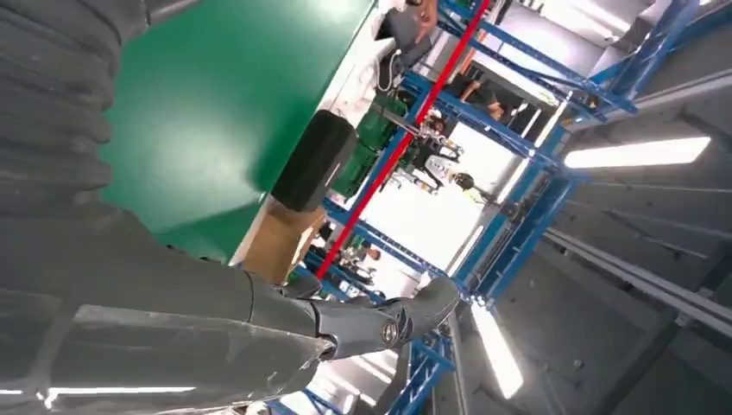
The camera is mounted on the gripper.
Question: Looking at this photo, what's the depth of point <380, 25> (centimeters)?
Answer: 99.5 centimeters

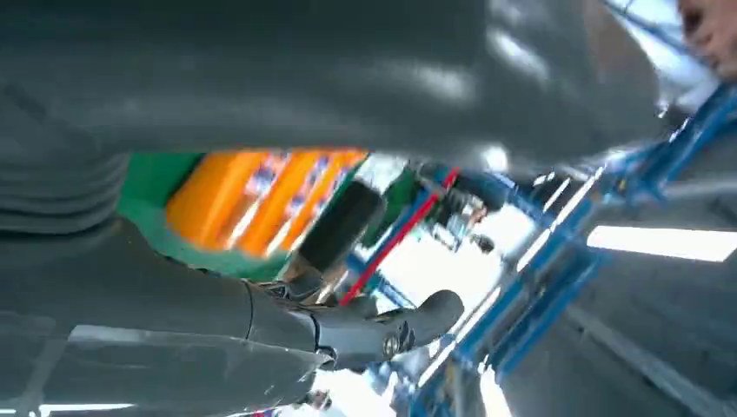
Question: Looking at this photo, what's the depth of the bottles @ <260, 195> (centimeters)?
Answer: 41.8 centimeters

